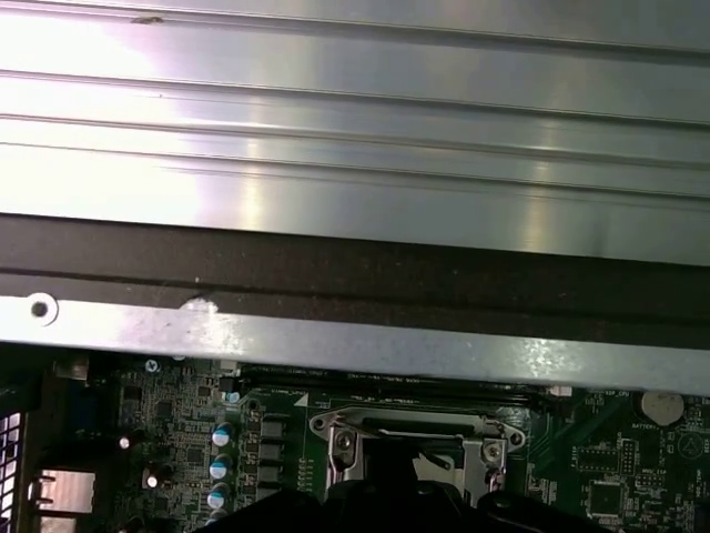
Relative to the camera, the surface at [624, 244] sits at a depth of 23 cm.
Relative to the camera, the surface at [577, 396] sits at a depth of 21 cm.
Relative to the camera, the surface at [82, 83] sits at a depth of 24 cm.
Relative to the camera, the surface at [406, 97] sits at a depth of 23 cm.
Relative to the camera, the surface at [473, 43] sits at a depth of 23 cm.
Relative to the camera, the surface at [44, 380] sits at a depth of 18 cm.
